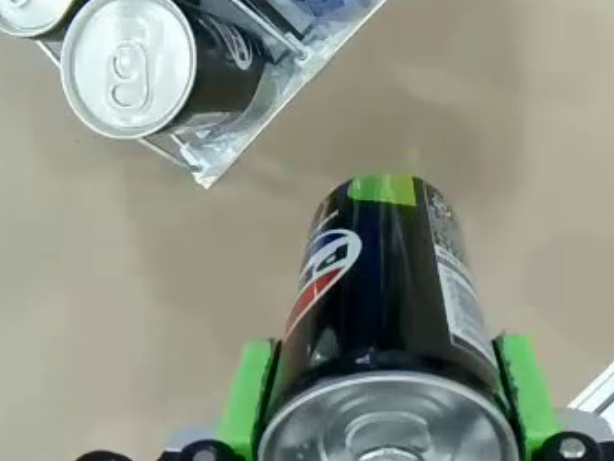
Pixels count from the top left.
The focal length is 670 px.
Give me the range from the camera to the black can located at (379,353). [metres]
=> approximately 0.115 m
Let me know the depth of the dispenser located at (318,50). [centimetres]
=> approximately 31.8 cm
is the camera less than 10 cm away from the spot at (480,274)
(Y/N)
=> N
